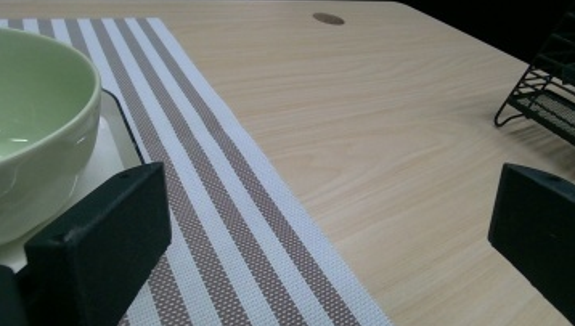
Prompt: Which of the spot at pixel x=18, y=163 and the spot at pixel x=289, y=69 is at the greater distance from the camera?
Response: spot at pixel x=289, y=69

Prompt: How much distance separates the camera from the spot at pixel x=138, y=58, in centimeters?
Response: 32.3

Prompt: Is it the spot at pixel x=61, y=10 or the spot at pixel x=211, y=285 that's farther from the camera?
Response: spot at pixel x=61, y=10

Prompt: Calculate the distance from the spot at pixel x=211, y=285 to the spot at pixel x=138, y=58. Report lengths in centimeters.
Response: 24.1

Prompt: Estimate how far from the lens the spot at pixel x=177, y=36 is. Report lengths in centimeters.
Response: 37.4

Prompt: Can you estimate how far the spot at pixel x=61, y=10 is from the spot at pixel x=177, y=36, in centimeters?
Response: 12.7

